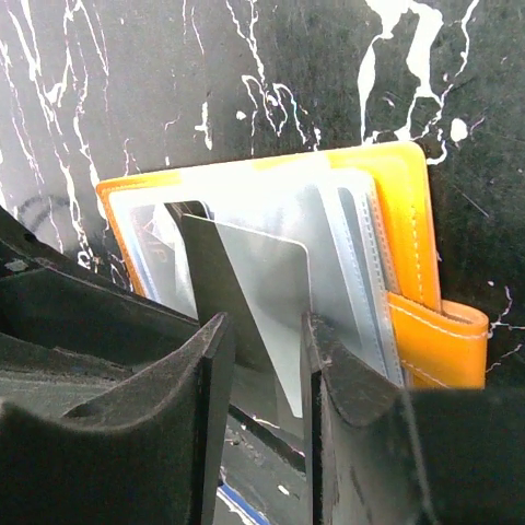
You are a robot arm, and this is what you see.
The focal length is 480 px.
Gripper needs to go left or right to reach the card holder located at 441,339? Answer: right
